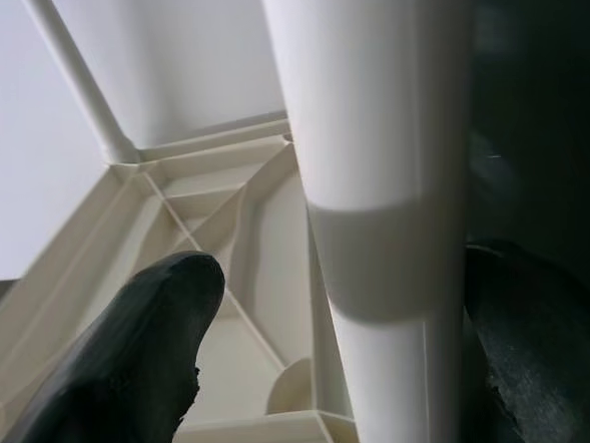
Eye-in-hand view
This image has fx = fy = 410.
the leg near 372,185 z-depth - 2.8 in.
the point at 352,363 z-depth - 4.0 in.
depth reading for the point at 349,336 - 3.7 in.
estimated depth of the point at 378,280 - 3.2 in.
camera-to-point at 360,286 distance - 3.3 in.
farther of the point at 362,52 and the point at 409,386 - The point at 409,386.
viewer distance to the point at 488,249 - 3.4 in.
